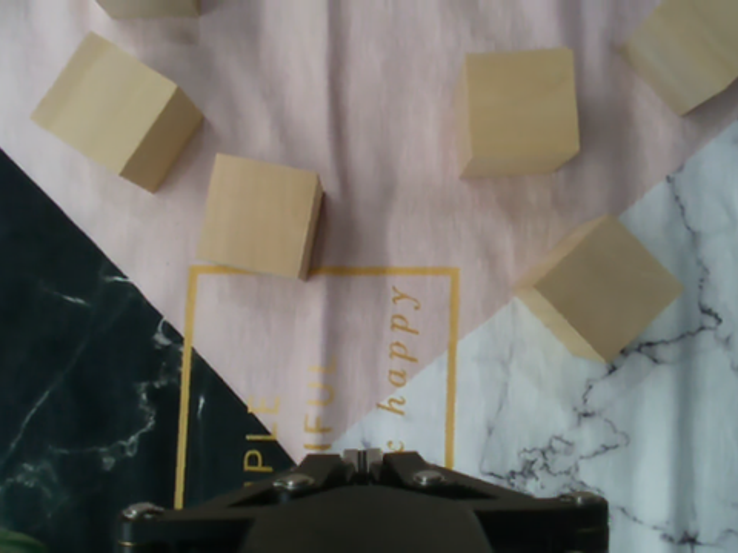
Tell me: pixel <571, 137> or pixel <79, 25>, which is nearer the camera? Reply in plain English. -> Pixel <571, 137> is in front.
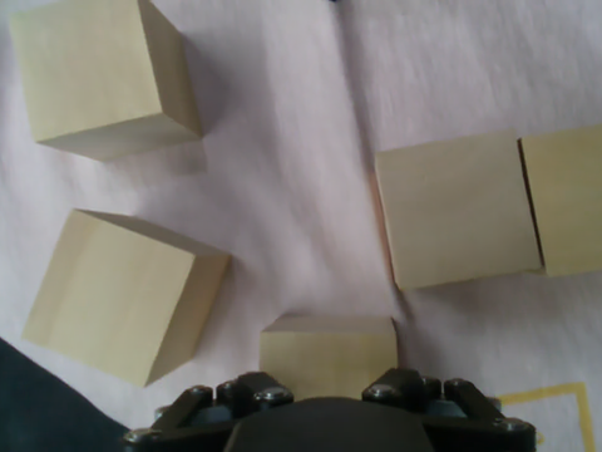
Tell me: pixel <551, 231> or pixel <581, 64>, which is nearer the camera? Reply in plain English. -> Pixel <551, 231> is in front.
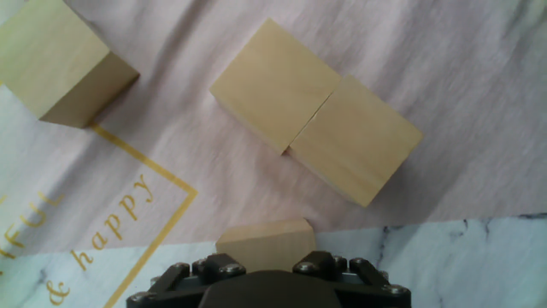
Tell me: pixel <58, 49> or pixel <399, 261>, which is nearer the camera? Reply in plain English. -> Pixel <58, 49> is in front.
